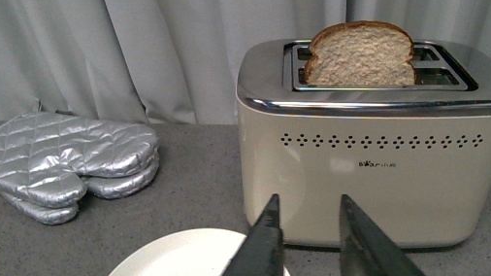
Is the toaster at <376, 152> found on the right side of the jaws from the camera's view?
yes

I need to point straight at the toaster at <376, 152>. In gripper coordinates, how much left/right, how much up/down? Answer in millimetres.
82 right / 119 down

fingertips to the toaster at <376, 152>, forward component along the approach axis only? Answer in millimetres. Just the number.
193

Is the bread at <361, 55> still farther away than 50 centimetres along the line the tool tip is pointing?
no

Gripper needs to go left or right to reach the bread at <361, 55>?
right

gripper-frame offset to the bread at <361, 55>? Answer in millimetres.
72 right / 54 down / 247 forward

